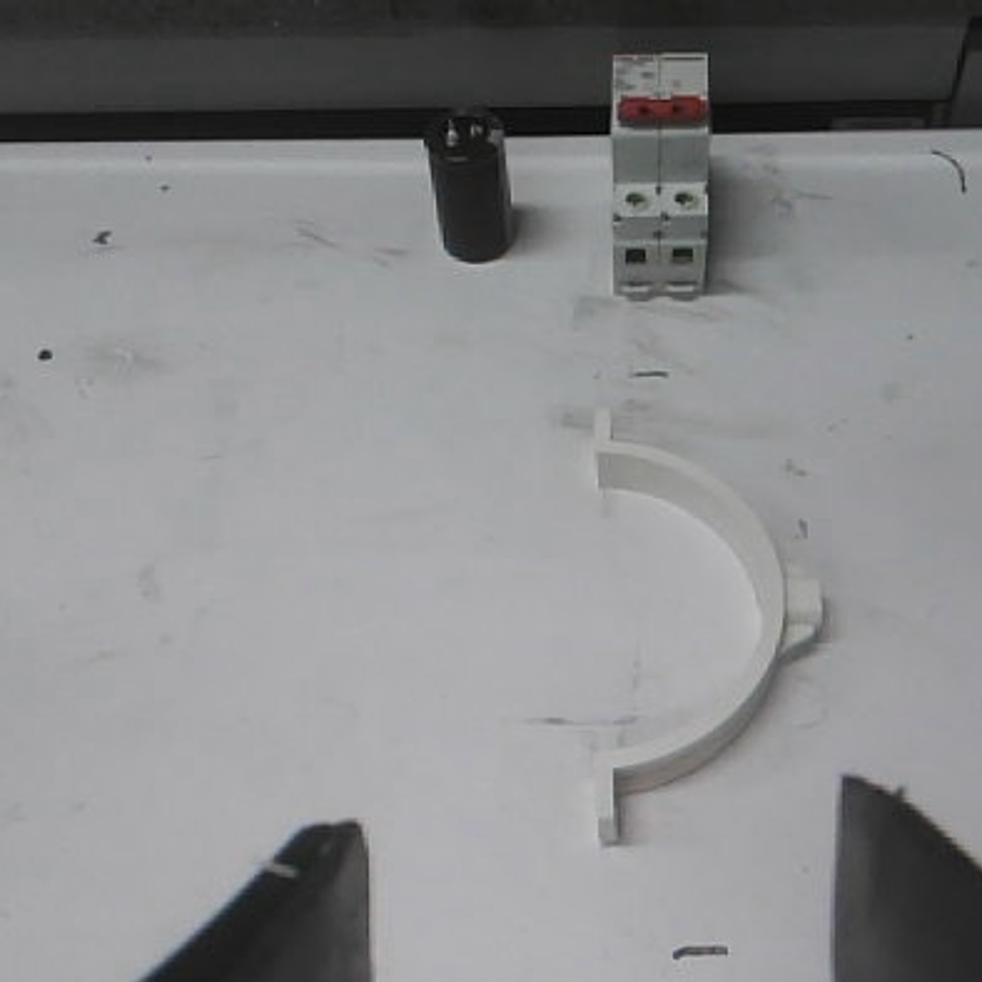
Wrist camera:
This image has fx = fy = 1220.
- How far away along the pointing direction is the breaker from the gripper fingertips?
- 14.8 inches more.
- Report the horizontal and vertical correction that brings the gripper in line with the breaker.
- Move the gripper 0.8 inches to the right and 3.0 inches up.
